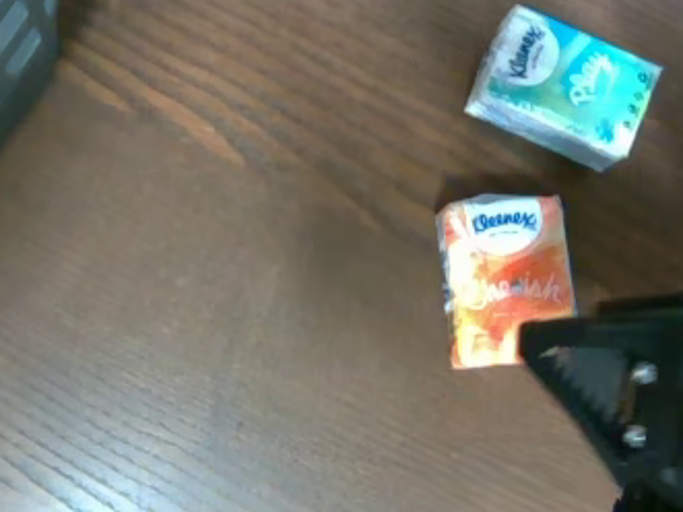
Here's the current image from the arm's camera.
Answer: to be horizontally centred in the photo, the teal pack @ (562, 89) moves left.
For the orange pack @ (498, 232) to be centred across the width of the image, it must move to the left.
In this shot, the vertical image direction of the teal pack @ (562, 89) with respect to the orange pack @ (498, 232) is up.
